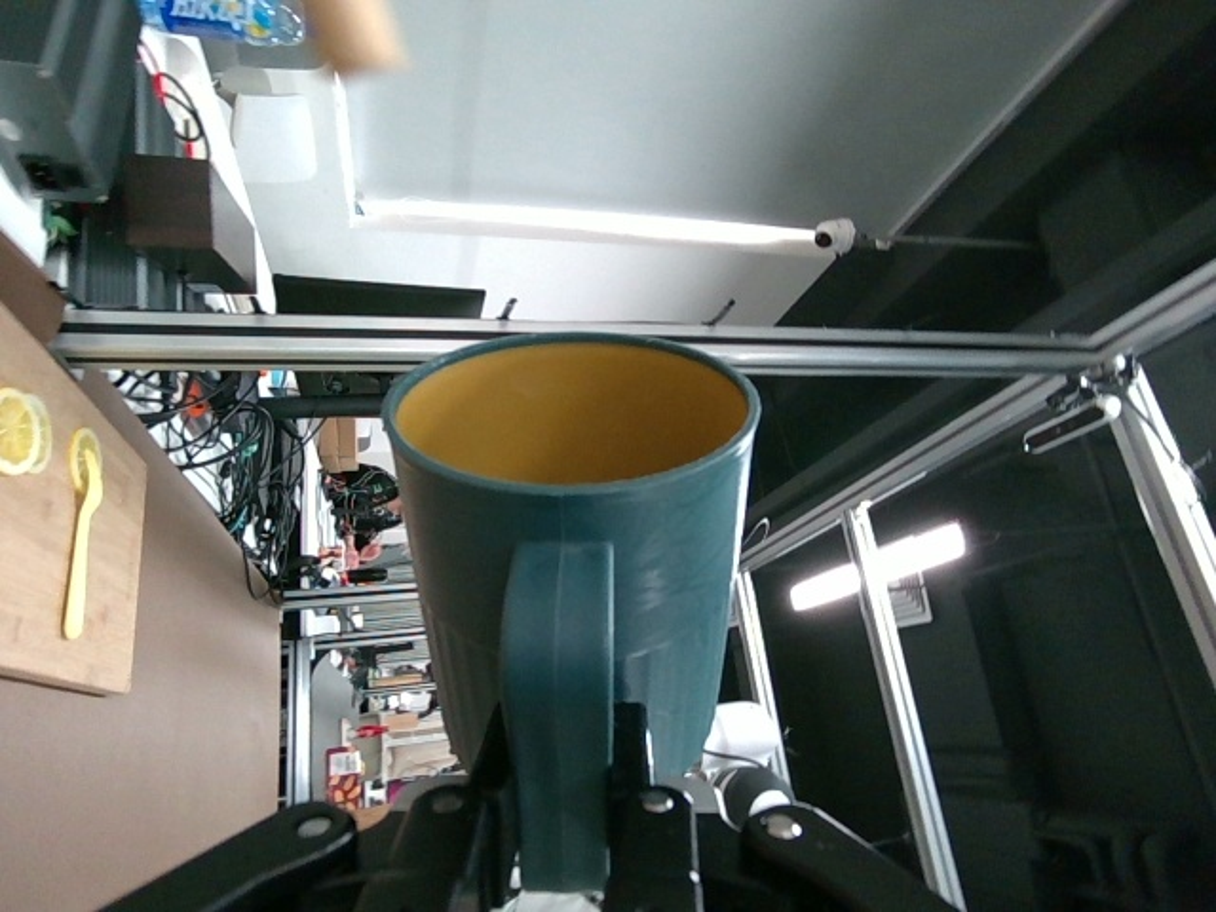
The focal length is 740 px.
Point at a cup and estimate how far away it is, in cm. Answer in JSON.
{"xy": [572, 464], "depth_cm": 18.5}
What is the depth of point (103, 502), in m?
0.659
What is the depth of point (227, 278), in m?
0.789
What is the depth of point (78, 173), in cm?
57.2
